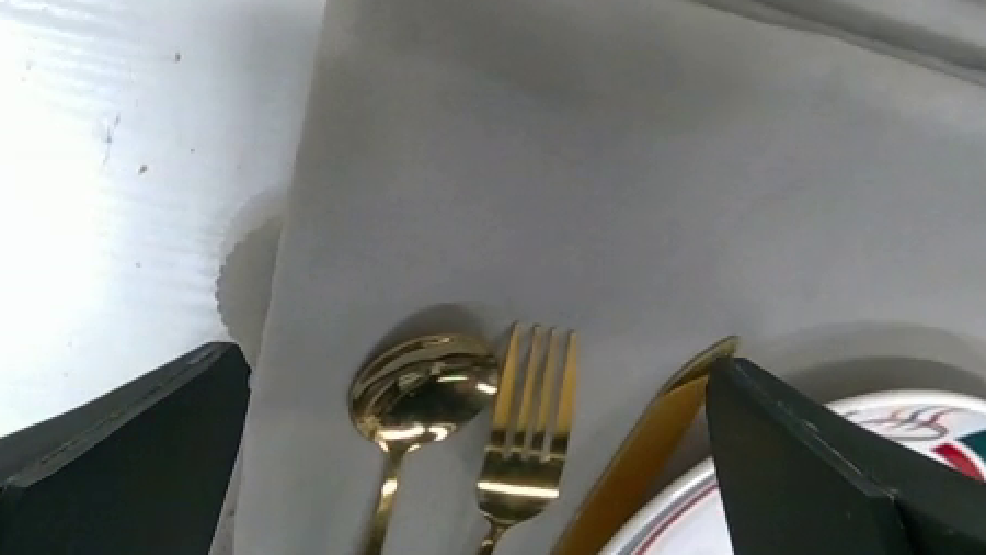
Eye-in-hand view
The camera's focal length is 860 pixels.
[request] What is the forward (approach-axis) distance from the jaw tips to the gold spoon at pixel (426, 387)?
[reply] About 3.4cm.
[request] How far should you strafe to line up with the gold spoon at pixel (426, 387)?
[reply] Left: 1.4cm.
